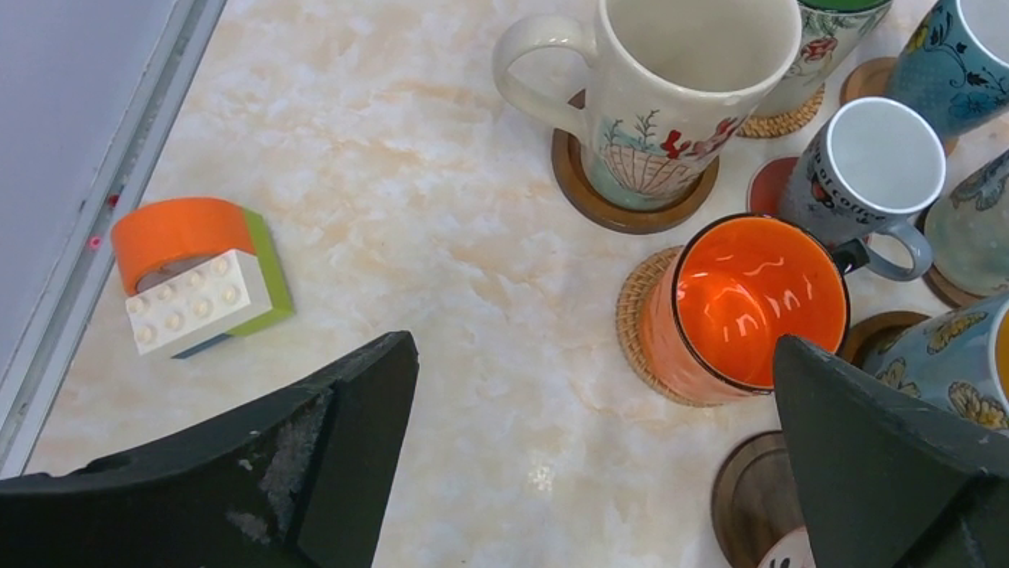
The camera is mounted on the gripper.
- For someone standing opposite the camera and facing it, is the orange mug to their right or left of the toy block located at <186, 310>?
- Left
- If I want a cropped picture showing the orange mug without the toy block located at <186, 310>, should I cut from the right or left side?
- Left
